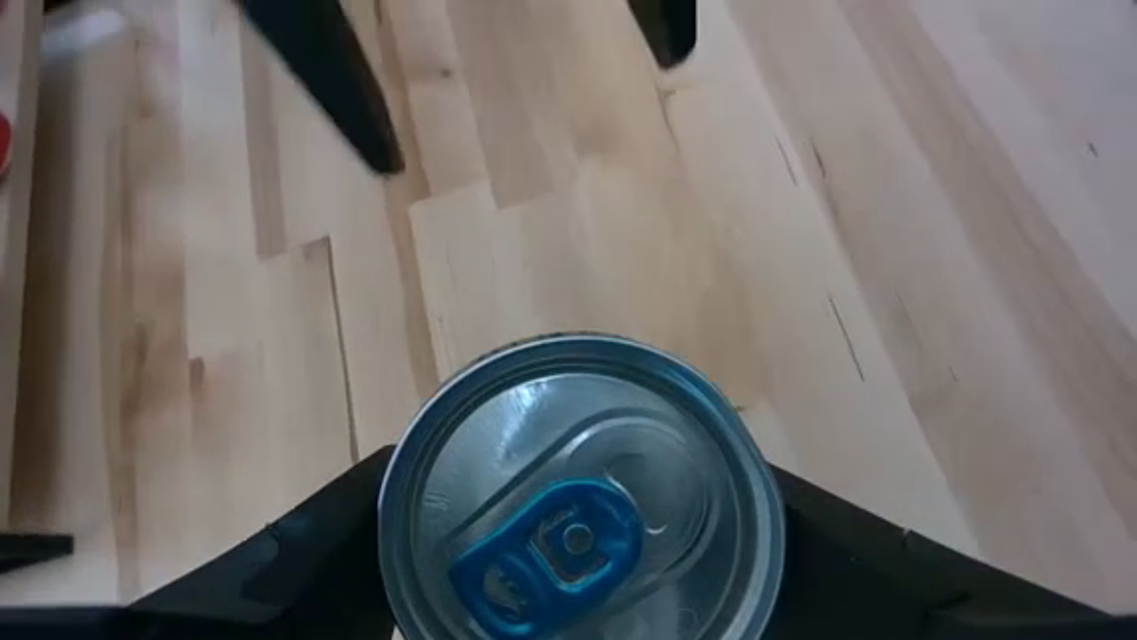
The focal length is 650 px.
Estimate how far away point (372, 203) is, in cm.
33.0
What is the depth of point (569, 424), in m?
0.083
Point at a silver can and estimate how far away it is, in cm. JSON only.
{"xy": [583, 507], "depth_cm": 8.1}
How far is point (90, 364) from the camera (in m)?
0.348
